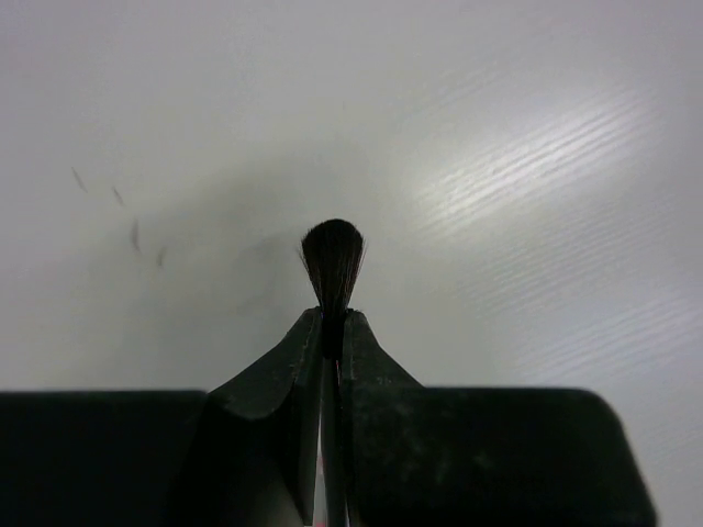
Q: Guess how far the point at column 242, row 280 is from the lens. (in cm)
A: 22 centimetres
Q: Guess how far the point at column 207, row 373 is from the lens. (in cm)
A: 23 centimetres
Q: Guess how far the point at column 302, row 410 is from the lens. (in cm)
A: 8 centimetres
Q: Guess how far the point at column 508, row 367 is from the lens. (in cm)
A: 22 centimetres
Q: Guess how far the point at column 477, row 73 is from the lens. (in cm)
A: 21 centimetres
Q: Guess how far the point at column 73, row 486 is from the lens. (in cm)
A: 3 centimetres
